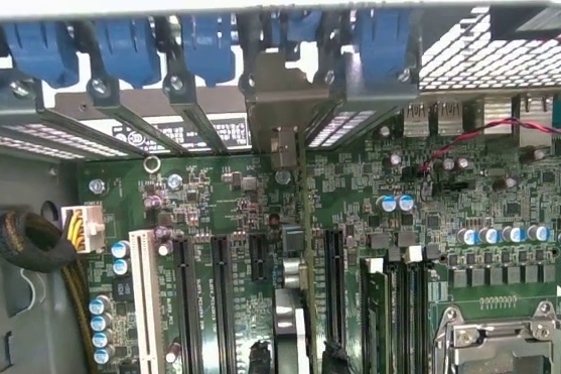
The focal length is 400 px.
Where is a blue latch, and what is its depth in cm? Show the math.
Position in the image: (123, 43)
Edges: (102, 57), (154, 45)
Apparent span = √((154 - 102)² + (57 - 45)²) = 53 px
True span ≈ 1.3 cm
Depth = focal length · true span / apparent span = 400 · 1.3 / 53 = 9.8 cm
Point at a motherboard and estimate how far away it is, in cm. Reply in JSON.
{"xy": [209, 204], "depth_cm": 21.7}
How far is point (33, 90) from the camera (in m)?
0.103
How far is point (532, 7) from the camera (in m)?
0.075
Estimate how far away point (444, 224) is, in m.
0.222
